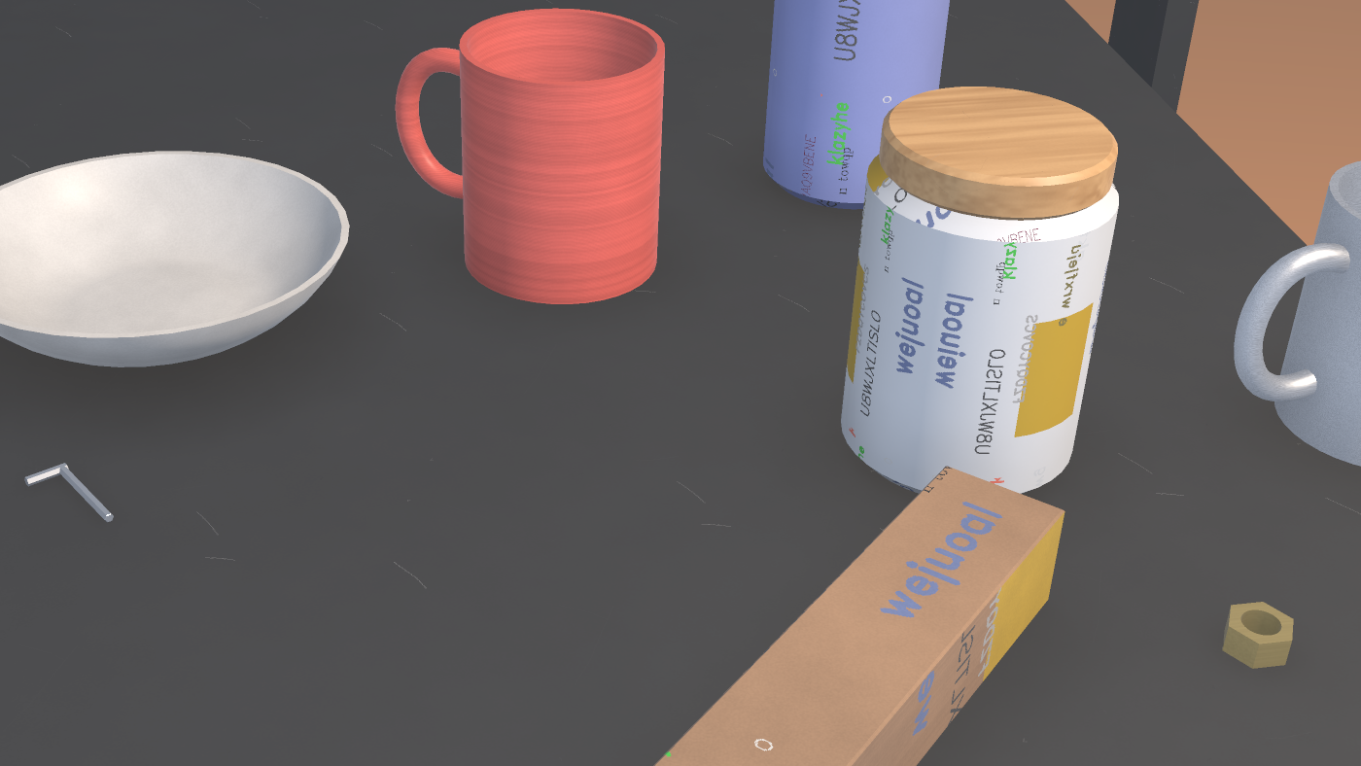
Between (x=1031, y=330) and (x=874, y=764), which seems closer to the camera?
(x=874, y=764)

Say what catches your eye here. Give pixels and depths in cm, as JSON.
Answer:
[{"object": "bowl", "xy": [159, 255], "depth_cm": 75.0}]

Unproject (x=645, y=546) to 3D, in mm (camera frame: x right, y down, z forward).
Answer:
(-12, 55, 601)

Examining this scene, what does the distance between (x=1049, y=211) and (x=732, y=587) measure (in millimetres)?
157

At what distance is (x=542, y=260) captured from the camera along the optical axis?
2.385ft

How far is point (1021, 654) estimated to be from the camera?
56.1 centimetres

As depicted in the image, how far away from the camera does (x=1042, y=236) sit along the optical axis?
1.874 feet

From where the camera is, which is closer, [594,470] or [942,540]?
[942,540]

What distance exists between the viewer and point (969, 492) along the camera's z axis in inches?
22.47

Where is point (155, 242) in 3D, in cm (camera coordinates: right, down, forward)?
(-22.0, -5.9, 75.2)

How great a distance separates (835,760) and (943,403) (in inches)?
6.81

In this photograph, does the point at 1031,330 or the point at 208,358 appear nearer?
the point at 1031,330

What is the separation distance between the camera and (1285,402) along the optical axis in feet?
2.233

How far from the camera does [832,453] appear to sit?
0.653 meters

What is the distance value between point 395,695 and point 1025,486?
231 mm

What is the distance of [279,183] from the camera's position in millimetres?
752

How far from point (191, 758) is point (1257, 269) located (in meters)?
0.506

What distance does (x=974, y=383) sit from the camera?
1.961ft
